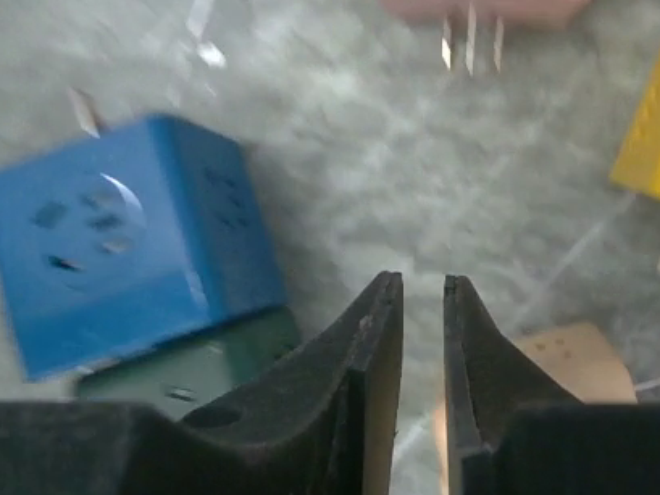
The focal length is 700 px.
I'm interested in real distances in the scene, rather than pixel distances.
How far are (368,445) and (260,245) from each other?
15.0 cm

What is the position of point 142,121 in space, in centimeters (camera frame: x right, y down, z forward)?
(-4.9, -3.4, 19.6)

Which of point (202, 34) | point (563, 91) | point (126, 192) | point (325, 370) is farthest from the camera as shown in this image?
point (202, 34)

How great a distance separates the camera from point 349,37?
0.24 m

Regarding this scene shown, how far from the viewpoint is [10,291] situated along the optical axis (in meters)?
0.20

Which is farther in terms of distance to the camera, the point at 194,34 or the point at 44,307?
the point at 194,34

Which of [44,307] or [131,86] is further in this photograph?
[131,86]

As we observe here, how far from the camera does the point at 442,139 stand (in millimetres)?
238

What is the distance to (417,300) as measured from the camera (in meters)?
0.25

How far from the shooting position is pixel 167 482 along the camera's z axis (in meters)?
0.04

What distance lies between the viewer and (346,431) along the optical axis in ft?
0.26

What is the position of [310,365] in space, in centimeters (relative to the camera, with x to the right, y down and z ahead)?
(-0.2, 1.6, 9.7)

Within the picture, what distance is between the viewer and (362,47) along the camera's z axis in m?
0.24

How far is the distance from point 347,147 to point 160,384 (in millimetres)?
97

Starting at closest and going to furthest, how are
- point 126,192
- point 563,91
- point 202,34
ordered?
point 126,192 < point 563,91 < point 202,34

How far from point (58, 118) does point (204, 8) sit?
0.213 ft

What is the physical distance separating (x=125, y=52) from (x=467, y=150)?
0.406ft

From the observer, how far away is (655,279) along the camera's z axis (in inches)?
9.11

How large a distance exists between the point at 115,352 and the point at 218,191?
0.05 m

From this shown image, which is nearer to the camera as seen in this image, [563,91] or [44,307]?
[44,307]

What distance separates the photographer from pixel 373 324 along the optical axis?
111 millimetres

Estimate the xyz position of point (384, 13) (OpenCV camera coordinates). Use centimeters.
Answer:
(1.9, -8.0, 23.5)

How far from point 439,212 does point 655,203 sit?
7.5 centimetres
